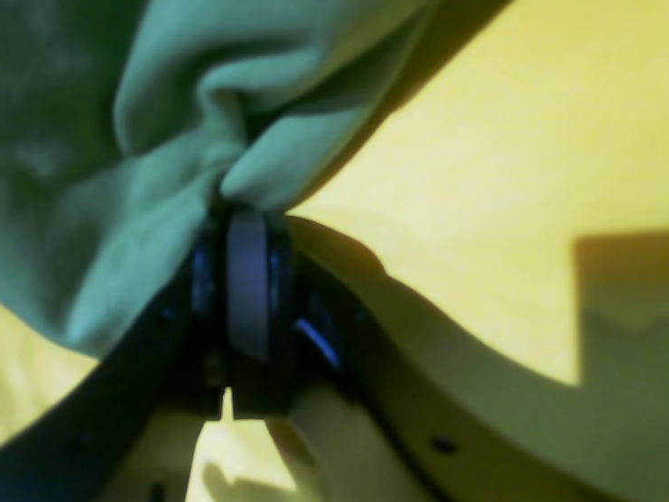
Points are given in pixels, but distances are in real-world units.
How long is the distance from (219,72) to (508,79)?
0.057 meters

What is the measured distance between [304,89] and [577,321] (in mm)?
69

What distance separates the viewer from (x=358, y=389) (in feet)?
0.234

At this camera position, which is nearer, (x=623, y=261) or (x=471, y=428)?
(x=471, y=428)

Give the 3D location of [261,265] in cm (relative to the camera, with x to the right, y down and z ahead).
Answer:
(-1.4, 0.3, 9.1)

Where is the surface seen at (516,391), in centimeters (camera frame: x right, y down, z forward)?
(3.6, 2.8, 10.5)

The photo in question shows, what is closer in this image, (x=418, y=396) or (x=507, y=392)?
(x=418, y=396)

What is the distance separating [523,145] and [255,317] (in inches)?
2.33

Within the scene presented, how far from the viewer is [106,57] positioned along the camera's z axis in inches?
4.37

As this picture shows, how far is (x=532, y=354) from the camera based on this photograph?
0.103 m

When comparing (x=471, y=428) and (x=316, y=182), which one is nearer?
(x=471, y=428)

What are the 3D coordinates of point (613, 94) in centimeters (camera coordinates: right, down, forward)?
(4.7, -2.7, 9.3)

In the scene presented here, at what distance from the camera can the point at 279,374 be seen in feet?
0.298

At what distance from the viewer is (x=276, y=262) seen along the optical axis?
0.090 metres

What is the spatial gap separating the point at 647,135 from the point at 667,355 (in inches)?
1.50

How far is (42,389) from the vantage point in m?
0.156

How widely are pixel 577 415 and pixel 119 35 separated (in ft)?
0.416

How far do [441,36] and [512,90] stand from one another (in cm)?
1.8

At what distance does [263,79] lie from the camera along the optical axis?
0.338ft

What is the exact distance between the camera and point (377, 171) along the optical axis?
110 mm

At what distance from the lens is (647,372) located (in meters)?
0.096
